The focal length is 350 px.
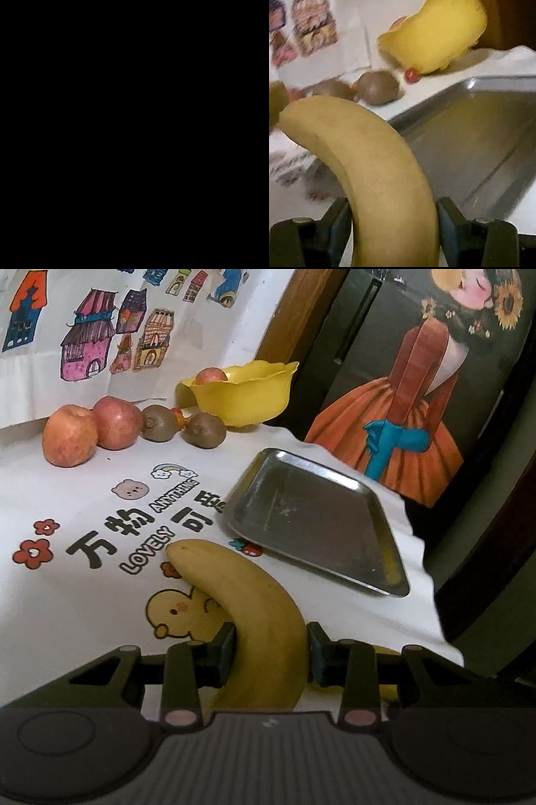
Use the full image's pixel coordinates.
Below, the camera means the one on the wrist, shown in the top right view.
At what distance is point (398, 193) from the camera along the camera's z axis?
114 mm

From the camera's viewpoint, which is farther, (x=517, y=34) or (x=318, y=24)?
(x=517, y=34)

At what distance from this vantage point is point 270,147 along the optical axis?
0.44 metres

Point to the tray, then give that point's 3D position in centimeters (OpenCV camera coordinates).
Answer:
(490, 134), at (8.7, 0.1, 34.8)

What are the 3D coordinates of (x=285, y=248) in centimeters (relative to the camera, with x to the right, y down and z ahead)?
(-2.7, 2.7, 7.6)

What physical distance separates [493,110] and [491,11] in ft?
1.16

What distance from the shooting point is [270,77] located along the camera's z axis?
0.52 metres

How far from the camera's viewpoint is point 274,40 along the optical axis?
0.51 m

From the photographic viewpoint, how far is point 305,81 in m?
0.56

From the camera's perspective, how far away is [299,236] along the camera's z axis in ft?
0.27

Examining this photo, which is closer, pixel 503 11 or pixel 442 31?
pixel 442 31

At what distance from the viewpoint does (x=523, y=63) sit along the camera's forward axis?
0.56m

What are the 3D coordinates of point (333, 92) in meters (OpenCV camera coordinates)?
(-0.099, -0.058, 0.504)

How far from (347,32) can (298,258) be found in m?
0.57

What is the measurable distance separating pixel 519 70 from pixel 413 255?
482 mm

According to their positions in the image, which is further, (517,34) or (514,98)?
(517,34)

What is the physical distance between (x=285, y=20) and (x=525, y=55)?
410 millimetres

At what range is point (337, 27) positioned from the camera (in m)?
0.59
